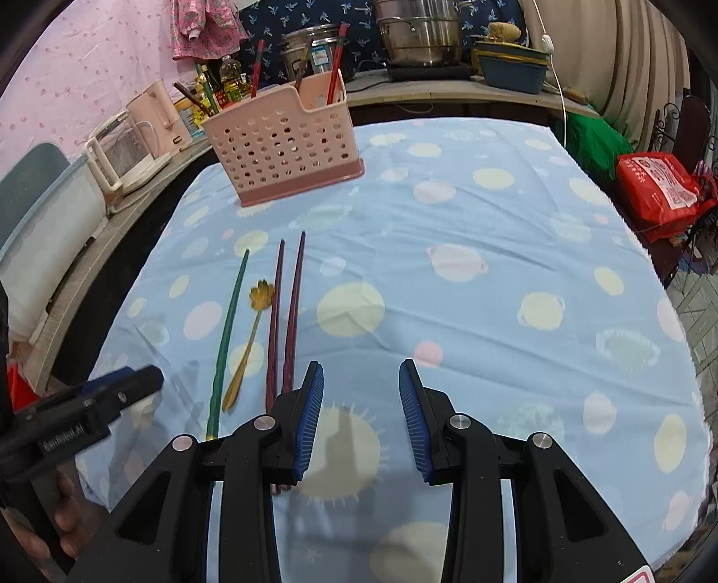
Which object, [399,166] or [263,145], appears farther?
[399,166]

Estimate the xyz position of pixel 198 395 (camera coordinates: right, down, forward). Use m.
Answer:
(-0.132, 0.084, 0.191)

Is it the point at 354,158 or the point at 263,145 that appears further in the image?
the point at 354,158

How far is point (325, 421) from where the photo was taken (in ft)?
0.534

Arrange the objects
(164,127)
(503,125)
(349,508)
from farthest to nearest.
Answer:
1. (164,127)
2. (503,125)
3. (349,508)

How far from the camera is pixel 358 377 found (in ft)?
0.582

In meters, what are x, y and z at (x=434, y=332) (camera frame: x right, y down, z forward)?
(0.051, 0.028, 0.185)

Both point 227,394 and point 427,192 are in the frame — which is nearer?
point 227,394

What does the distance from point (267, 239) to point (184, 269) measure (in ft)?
0.415

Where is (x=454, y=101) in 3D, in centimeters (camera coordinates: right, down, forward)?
(26.1, -52.9, 61.2)

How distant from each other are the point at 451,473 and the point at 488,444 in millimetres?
13

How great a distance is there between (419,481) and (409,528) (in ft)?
0.097

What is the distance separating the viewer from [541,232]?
22.1 centimetres

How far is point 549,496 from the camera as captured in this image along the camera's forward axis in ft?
0.136

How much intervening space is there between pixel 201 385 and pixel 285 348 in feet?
0.273

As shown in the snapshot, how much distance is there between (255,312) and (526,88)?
0.841 m

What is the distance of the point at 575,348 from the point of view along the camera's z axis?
15.0cm

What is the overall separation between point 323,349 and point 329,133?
0.836 ft

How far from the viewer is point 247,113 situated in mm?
262

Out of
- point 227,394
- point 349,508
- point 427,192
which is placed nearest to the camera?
point 349,508

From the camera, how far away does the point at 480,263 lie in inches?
8.42

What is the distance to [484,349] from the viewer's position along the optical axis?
16.9cm

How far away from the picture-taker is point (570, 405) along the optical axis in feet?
0.419
